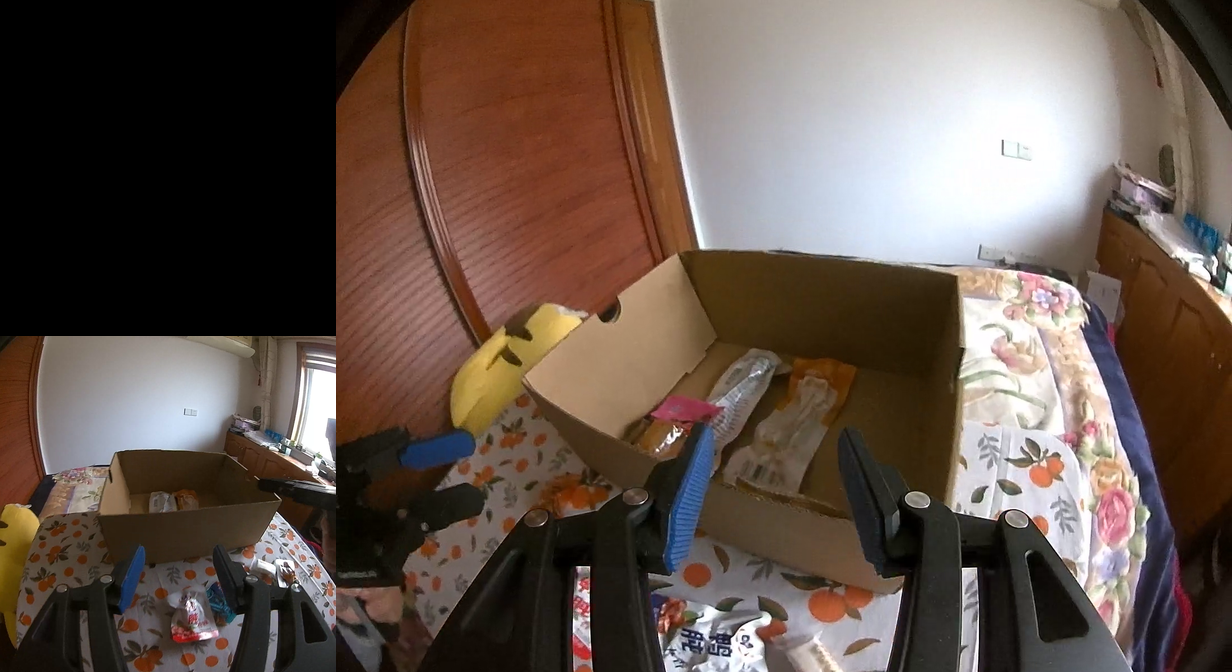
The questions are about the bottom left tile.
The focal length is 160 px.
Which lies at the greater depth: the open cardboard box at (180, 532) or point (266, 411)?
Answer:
The more distant is point (266, 411).
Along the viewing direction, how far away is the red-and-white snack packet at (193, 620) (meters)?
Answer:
0.175 m, roughly.
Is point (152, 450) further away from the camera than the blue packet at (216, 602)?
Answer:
Yes
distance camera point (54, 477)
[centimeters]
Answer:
It's 89.9 cm away.
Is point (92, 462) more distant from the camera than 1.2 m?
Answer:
Yes
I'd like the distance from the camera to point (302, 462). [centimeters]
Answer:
Close to 118.3 cm.
